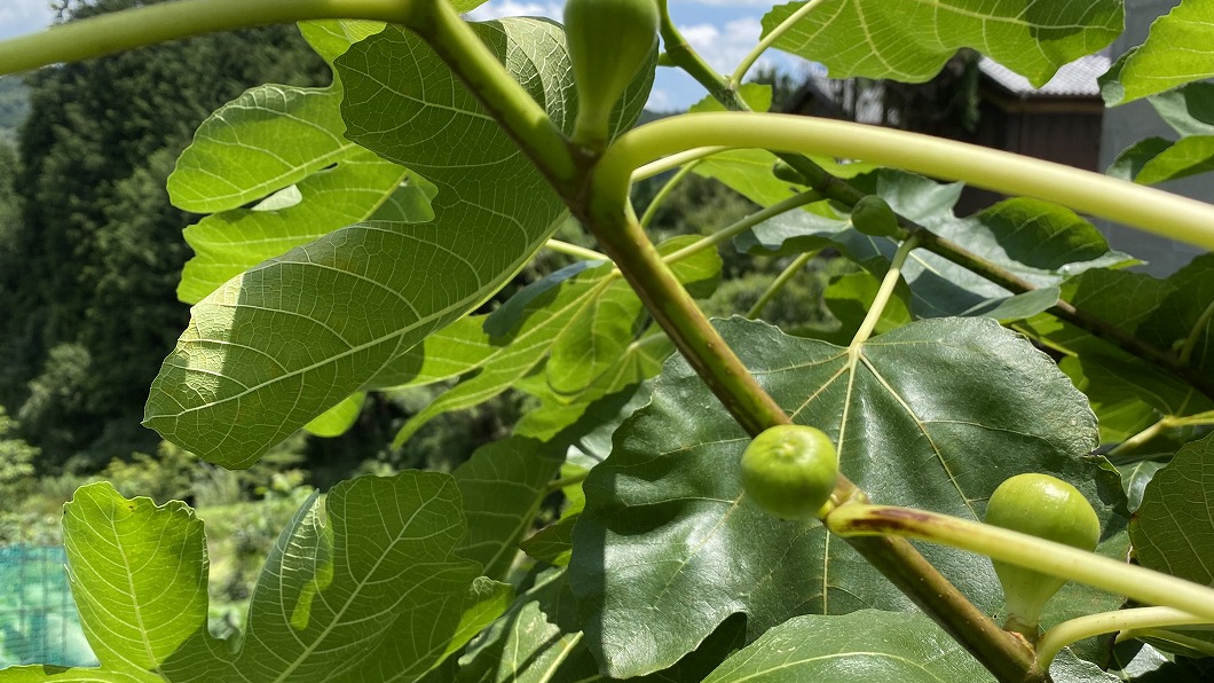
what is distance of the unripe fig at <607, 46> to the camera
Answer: approximately 0.272 metres
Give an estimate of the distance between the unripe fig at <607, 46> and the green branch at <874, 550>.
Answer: approximately 0.125 metres
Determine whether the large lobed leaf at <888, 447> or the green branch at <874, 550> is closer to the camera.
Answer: the green branch
